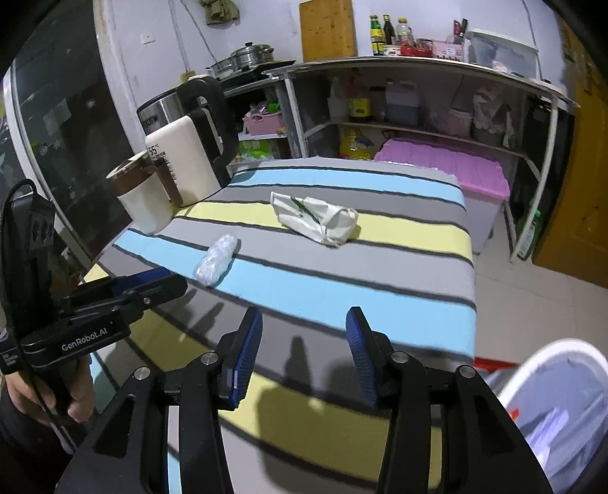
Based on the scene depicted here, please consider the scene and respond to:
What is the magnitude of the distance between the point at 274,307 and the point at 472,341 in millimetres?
174

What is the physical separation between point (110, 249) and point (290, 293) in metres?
0.420

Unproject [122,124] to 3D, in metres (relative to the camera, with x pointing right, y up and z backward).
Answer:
(-1.031, 0.750, -0.889)

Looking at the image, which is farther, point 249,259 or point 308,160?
point 308,160

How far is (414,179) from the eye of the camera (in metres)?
0.304

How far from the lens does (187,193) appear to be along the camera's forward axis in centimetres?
38.0

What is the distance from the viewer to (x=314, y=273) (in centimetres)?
22.3

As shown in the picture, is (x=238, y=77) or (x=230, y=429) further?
(x=238, y=77)

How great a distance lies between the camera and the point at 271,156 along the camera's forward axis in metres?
1.142

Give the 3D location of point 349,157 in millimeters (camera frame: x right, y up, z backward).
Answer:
(254, 524, -1169)

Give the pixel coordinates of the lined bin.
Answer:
[562,384]

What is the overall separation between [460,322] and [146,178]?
1.461 feet

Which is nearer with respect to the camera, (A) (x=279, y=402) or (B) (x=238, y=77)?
(A) (x=279, y=402)

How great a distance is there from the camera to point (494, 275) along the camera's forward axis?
69.0 centimetres

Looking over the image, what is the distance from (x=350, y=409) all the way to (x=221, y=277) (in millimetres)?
185

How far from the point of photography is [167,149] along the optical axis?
321mm

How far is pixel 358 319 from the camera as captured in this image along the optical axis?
4.16 inches

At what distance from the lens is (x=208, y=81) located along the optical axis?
266mm
